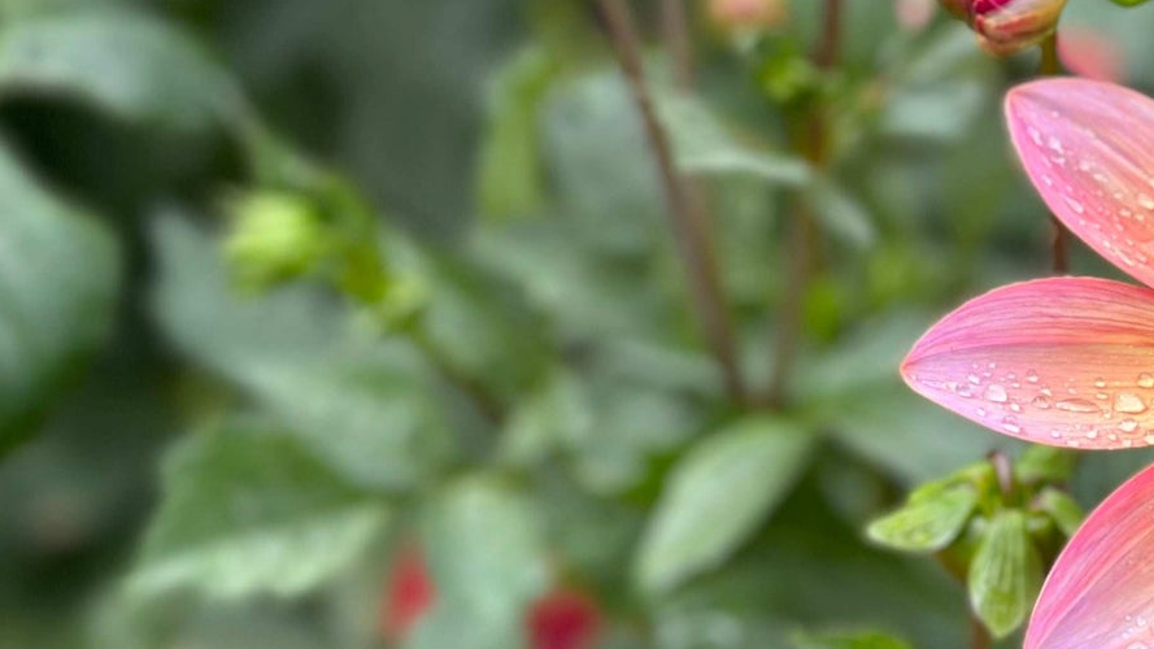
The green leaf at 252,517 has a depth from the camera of 18.6 in.
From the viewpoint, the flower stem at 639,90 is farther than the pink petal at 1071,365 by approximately 3.1 in.
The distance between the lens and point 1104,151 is 14.1 in.
